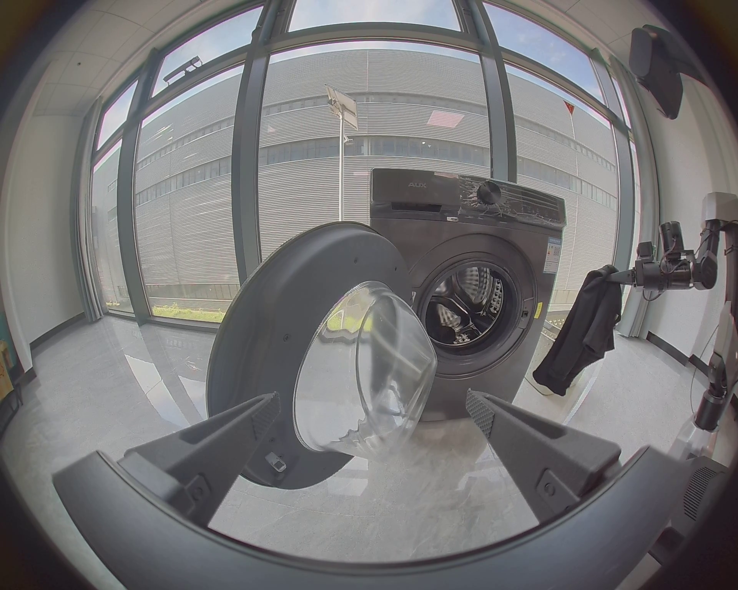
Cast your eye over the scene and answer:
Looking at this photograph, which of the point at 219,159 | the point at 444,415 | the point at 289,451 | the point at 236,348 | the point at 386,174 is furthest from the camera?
the point at 219,159

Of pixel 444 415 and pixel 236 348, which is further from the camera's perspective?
pixel 444 415

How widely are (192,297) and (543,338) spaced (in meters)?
2.35

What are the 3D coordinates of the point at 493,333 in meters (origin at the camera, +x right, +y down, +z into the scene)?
(0.421, 0.132, 0.604)

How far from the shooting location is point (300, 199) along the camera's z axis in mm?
1090

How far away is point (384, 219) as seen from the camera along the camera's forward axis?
46.1 centimetres

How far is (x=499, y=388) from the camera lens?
0.62m

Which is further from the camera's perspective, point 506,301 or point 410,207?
point 506,301

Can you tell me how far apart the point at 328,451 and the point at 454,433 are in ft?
1.99

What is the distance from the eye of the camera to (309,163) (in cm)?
102.3

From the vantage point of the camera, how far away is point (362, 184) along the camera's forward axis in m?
1.05

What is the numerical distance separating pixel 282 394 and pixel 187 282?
1.75 metres

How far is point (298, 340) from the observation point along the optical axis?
194mm

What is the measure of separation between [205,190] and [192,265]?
580 millimetres

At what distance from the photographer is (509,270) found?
0.49 m

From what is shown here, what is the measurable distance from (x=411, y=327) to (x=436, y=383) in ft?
1.28

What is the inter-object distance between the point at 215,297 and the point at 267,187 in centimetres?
90.3

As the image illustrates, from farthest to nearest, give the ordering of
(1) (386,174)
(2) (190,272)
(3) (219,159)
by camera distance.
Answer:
(2) (190,272) > (3) (219,159) > (1) (386,174)

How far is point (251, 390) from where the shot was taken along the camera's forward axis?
0.518ft

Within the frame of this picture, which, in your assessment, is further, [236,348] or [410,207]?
[410,207]

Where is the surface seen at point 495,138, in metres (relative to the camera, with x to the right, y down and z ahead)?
(0.743, -0.918, 0.858)

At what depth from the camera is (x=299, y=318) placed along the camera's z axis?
0.19 m

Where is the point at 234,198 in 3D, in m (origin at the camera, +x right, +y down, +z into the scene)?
(-0.756, -0.542, 0.922)
